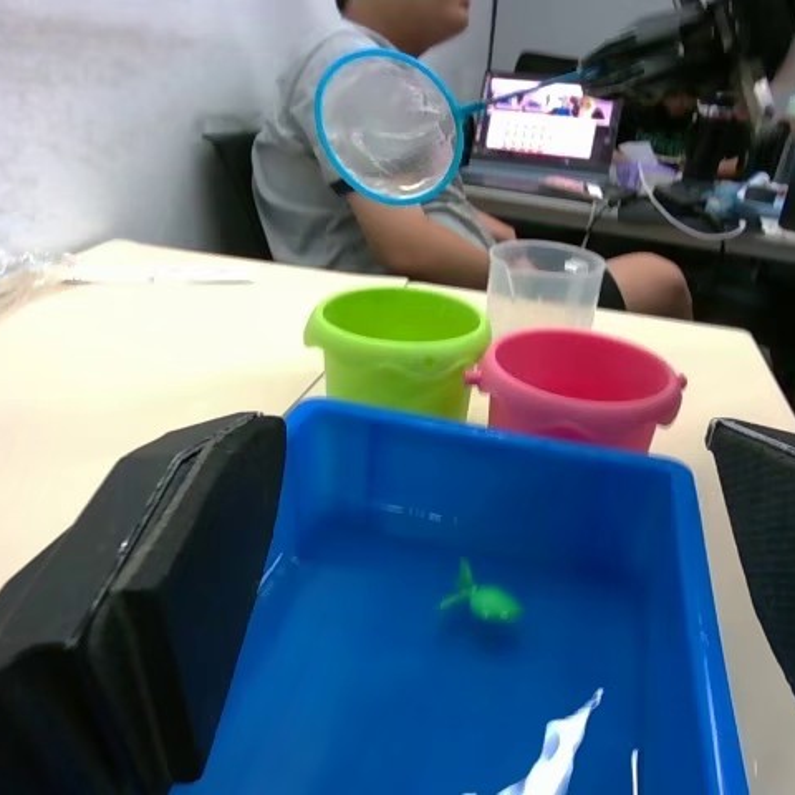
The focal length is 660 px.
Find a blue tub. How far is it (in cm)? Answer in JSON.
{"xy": [370, 691], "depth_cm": 25.6}
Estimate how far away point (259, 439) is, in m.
0.084
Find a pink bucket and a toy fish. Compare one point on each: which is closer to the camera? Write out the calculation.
Pink bucket: at (549, 401), depth ~ 33.2 cm
Toy fish: at (491, 603), depth ~ 29.7 cm
Comparison: 29.7 < 33.2
Closer to the camera: toy fish
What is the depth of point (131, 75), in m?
0.819
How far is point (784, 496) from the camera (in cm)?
7.7
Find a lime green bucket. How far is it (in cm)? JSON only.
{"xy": [398, 346], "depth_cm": 36.6}
